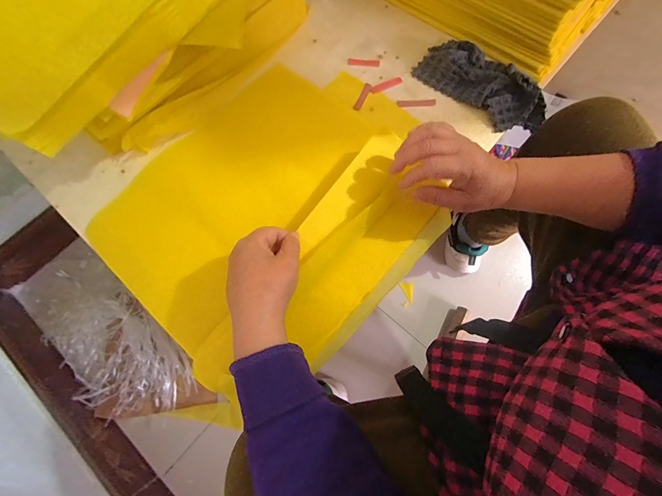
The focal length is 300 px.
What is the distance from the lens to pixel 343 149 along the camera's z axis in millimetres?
410

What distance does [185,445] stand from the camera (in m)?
0.699

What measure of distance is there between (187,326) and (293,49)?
436mm

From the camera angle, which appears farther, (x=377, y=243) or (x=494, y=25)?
(x=494, y=25)

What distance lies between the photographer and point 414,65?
45.8 cm

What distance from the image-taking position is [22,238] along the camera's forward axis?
0.752 metres

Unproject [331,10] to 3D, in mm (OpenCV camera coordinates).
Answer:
(1, -390, 499)

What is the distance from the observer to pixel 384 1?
50.0cm

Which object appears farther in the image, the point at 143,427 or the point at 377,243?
the point at 143,427

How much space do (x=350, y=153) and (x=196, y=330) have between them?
11.41 inches

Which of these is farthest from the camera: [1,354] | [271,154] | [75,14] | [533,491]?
[1,354]

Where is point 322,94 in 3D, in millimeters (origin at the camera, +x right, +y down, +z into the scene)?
(-12, -224, 442)

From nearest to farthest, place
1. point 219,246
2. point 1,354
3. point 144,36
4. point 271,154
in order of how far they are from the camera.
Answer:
point 144,36 < point 219,246 < point 271,154 < point 1,354

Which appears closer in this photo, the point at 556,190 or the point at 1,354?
the point at 556,190

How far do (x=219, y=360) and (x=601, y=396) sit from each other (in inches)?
11.68

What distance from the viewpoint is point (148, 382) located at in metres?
0.704

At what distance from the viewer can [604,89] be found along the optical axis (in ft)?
2.409

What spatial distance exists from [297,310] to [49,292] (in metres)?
0.825

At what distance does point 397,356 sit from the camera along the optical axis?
732mm

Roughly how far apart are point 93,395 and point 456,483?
805 millimetres

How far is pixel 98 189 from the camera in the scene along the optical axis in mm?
412

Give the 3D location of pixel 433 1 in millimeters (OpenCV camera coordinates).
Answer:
(155, -373, 460)

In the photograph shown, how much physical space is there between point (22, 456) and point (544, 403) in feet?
2.509
